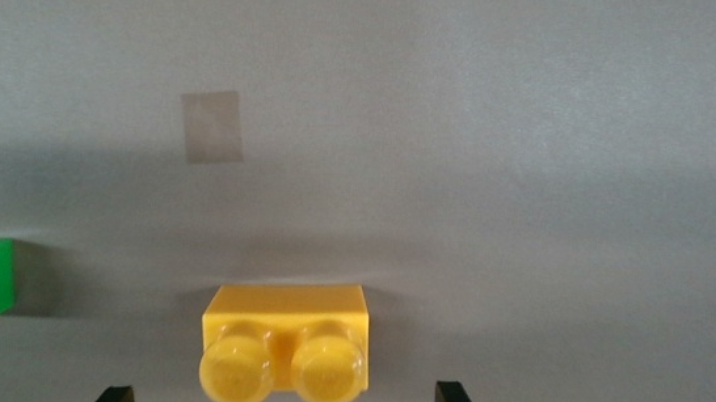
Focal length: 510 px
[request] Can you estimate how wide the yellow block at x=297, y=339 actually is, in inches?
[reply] 2.3 in.
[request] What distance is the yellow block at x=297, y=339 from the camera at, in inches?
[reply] 7.5 in.
